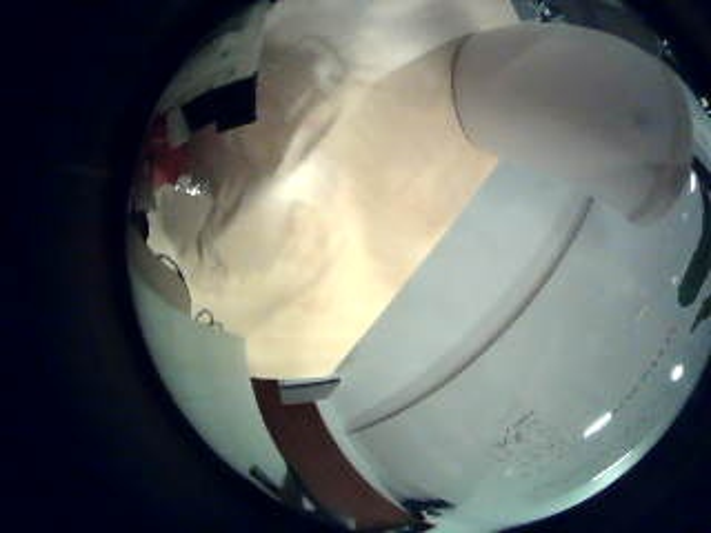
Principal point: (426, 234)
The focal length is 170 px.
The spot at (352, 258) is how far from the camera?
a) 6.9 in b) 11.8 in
a
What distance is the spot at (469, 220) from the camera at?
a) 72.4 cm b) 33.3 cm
a
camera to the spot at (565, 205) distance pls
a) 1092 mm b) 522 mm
b
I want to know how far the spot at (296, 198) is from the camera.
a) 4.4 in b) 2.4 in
a
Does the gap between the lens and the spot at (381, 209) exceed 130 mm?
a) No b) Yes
b
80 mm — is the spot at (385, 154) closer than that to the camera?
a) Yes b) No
b
